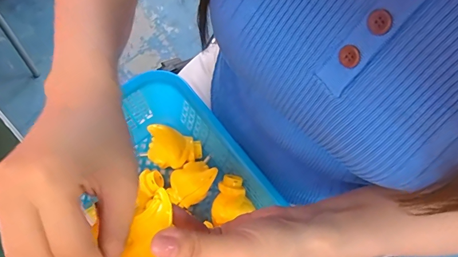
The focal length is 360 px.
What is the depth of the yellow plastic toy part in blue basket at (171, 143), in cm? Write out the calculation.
Opposite edges: (146, 153), (202, 153)
True size ≈ 6.7 cm
Size in pixels = 202 - 146 = 56 px
Depth = focal length · true size / size in pixels = 360 · 6.7 / 56 = 43.1 cm
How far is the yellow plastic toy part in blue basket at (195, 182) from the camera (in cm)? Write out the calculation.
Opposite edges: (202, 161), (179, 206)
True size ≈ 6.0 cm
Size in pixels = √((202 - 179)² + (206 - 161)²) = 51 px
Depth = focal length · true size / size in pixels = 360 · 6.0 / 51 = 42.4 cm
